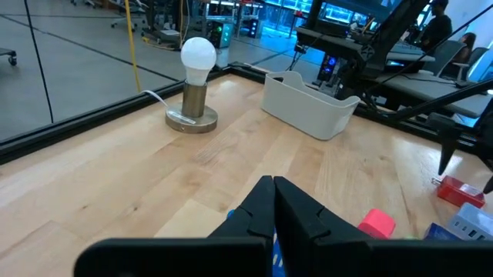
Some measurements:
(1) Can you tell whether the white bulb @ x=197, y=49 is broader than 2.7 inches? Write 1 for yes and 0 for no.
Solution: 0
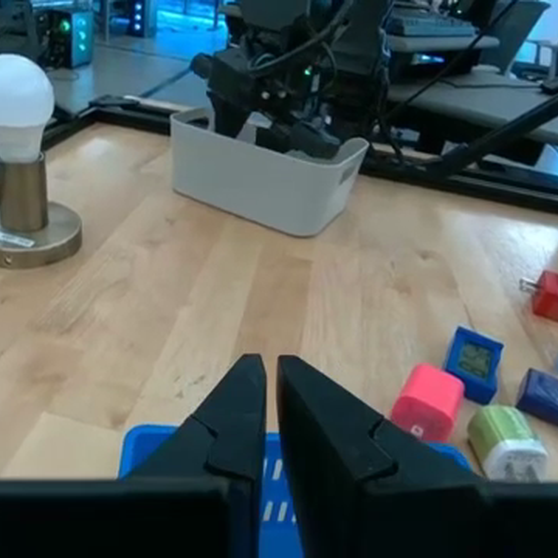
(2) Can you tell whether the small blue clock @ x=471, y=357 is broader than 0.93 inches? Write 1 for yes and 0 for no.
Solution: 1
